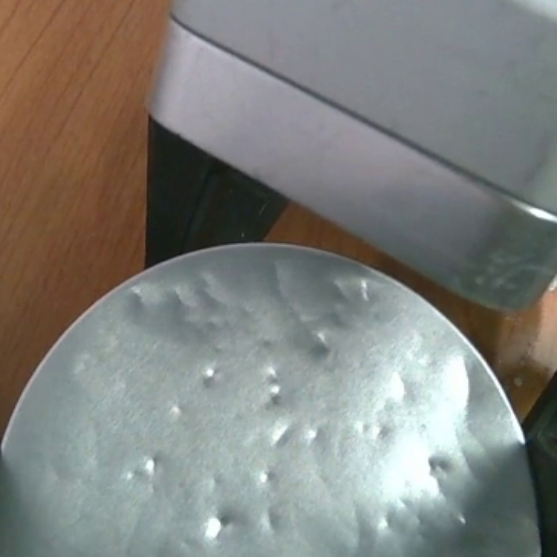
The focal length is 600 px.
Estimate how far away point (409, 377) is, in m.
0.097
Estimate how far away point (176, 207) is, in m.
0.125
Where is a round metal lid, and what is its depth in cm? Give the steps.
Pixel: (260, 441)
Endpoints: (5, 436), (521, 436)
Span in pixels = 521 - 5 = 516 px
True span ≈ 8.0 cm
Depth = focal length * true span / span in pixels = 600 * 8.0 / 516 = 9.3 cm
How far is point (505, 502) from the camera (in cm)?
7.8
